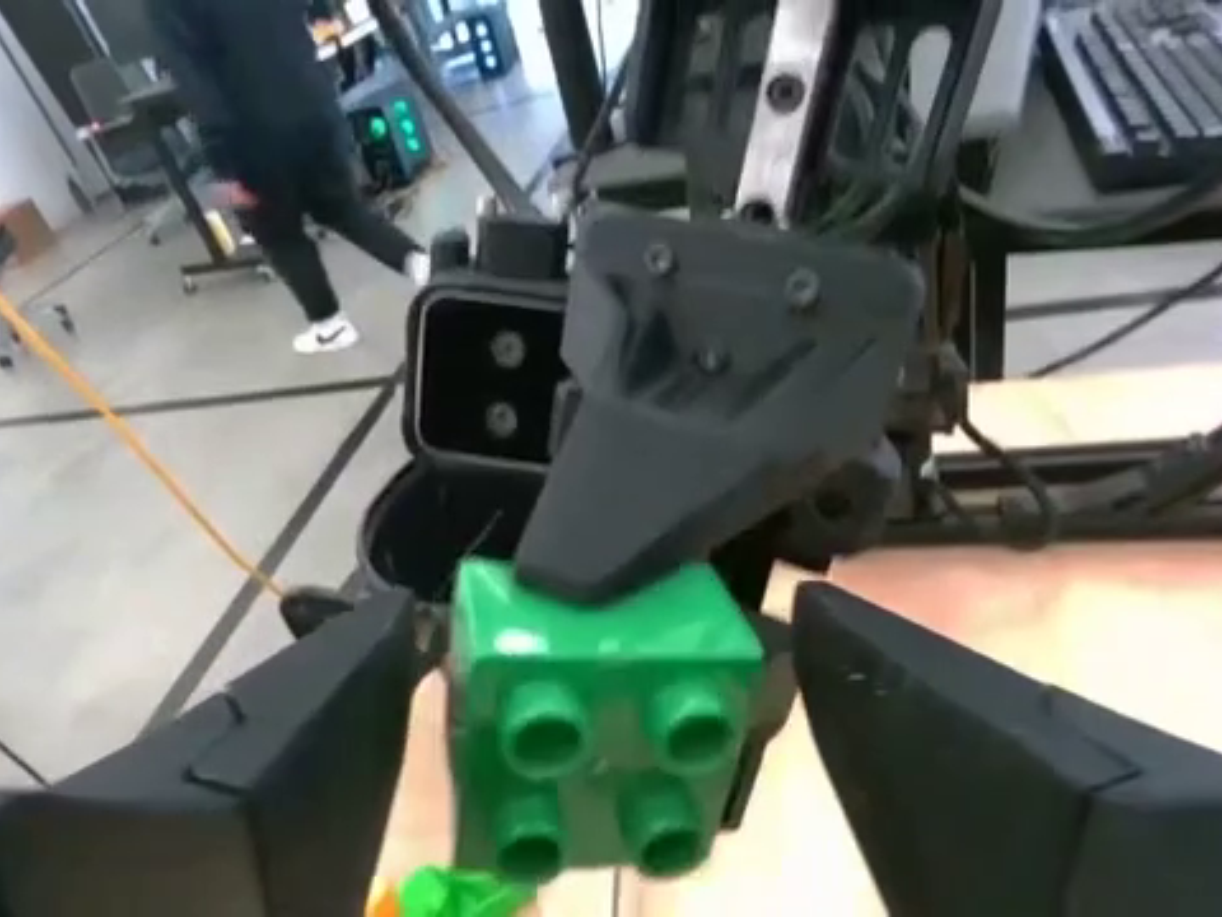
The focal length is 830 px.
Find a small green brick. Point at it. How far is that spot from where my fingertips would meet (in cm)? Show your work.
Where the fingertips would meet: at (599, 611), depth ≈ 11.0 cm
Small green brick: at (607, 701), depth ≈ 9.0 cm
Ahead = object depth − fingertip depth = 9.0 − 11.0 = -2.0 cm
Right of the fingertips ≈ -0.1 cm
Down from the fingertips ≈ 0.6 cm
Distance = √(ahead² + right² + down²) = √((-2.0)² + (-0.1)² + 0.6²) = 2.1 cm
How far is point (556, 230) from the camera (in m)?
0.193
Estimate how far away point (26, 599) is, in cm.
239.6
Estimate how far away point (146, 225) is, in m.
5.084
